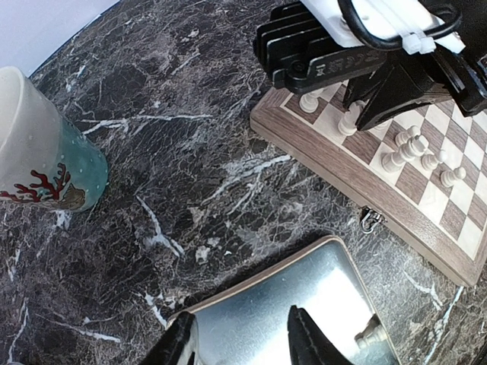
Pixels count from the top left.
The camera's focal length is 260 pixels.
Q: Exercise: find the lateral displacement from the fingertips to the square wooden checkered board at (440, 220).
A: 0.187 metres to the right
Q: Horizontal alignment with the cup at (53, 169) requires moving which way, left or right?
A: left
Q: What is the depth gap between the gripper fingertips and the cup at (53, 169), along the approach direction only?
A: about 0.084 metres
Q: Along the gripper's pointing direction, how far is the fingertip plane from the square wooden checkered board at (440, 220)?
A: about 0.100 metres
